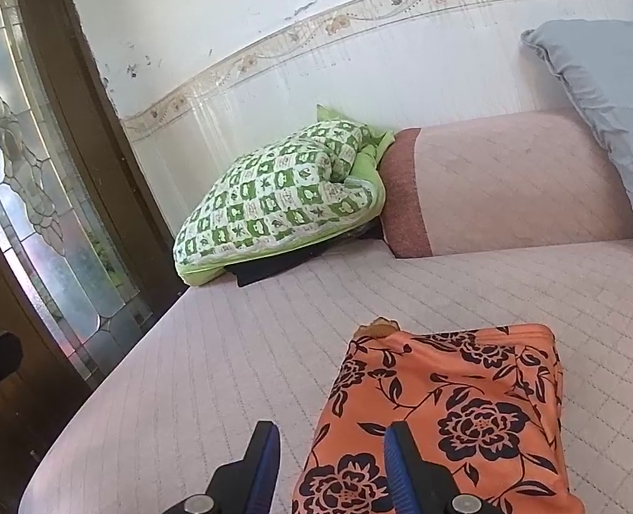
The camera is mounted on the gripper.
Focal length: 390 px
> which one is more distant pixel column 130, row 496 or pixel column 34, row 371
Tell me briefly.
I'd go with pixel column 34, row 371.
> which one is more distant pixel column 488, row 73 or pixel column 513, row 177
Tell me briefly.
I'd go with pixel column 488, row 73.
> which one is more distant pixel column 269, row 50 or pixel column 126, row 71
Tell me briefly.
I'd go with pixel column 126, row 71.
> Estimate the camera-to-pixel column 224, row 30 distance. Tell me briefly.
Pixel column 224, row 30 sits about 106.1 cm away.
